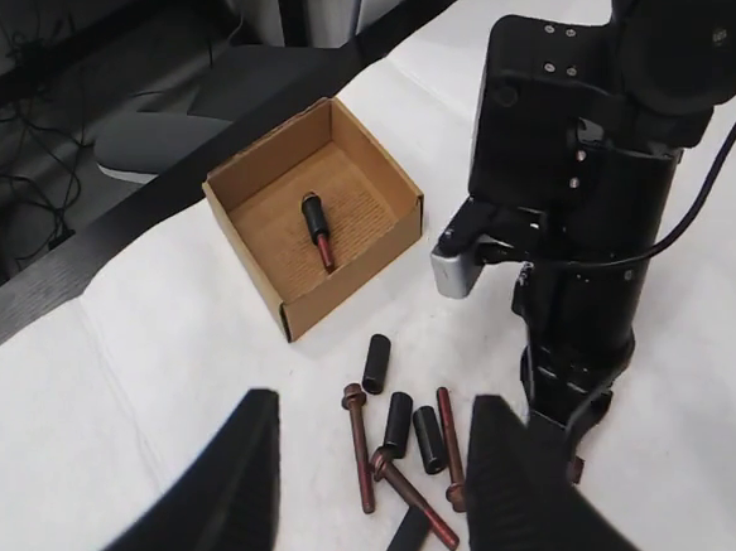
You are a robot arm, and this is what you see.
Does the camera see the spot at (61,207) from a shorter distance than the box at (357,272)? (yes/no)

no

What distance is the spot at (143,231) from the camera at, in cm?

54.4cm

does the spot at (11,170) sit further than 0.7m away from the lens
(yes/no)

yes

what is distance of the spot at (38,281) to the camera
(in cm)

52.2cm

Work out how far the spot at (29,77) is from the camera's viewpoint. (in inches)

68.9in

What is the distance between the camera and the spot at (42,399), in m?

0.454m

